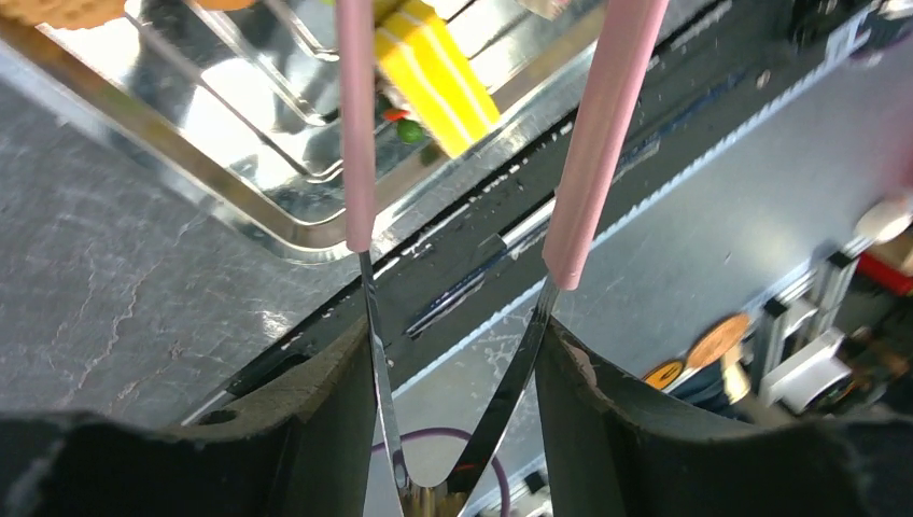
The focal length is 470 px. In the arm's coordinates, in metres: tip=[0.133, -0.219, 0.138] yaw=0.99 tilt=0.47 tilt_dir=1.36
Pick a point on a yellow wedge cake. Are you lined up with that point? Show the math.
Yellow wedge cake: pixel (423, 64)
Where the gripper would land: (351, 145)
Error right in the image ≈ 0.032 m
Error up in the image ≈ 0.045 m
Image right, in the arm's axes = (cos(yaw), sin(yaw)) = (cos(0.99), sin(0.99)) = (0.549, 0.836)
Image up, in the arm's axes = (-sin(yaw), cos(yaw)) = (-0.836, 0.549)
Move = error right · image right + error up · image up = 0.032 · (0.549, 0.836) + 0.045 · (-0.836, 0.549) = (-0.020, 0.051) m
Target = tip + move = (0.133, -0.219) + (-0.020, 0.051) = (0.113, -0.168) m
Length of the move = √((-0.020)² + 0.051²) = 0.055 m
Lined up (within 0.02 m)? 0.055 ≥ 0.02, so no
